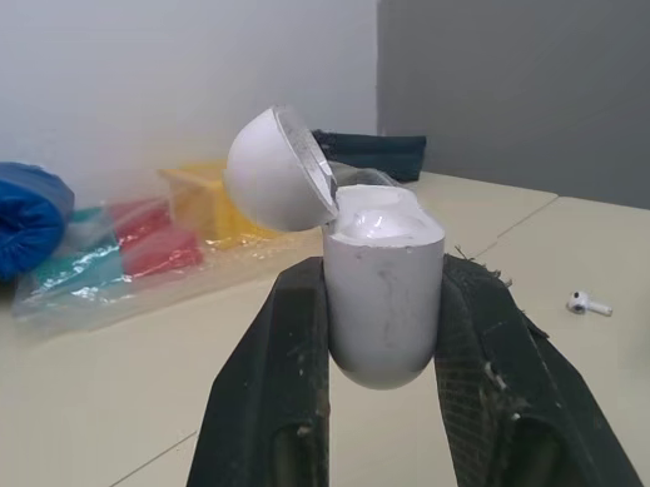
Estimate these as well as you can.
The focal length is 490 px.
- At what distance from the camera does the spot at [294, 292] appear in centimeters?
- Roughly 8.0 centimetres
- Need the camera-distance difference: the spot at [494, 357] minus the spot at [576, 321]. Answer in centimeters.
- Roughly -29.2 centimetres
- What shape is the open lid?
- a rounded dome
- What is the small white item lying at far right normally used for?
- listening to audio
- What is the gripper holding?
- It is holding a small white case with its lid open.
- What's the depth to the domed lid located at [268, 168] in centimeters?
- Roughly 7.8 centimetres
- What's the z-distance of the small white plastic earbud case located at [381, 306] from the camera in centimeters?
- Roughly 7.8 centimetres
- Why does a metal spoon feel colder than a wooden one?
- Metal conducts heat away from your hand faster than wood does.
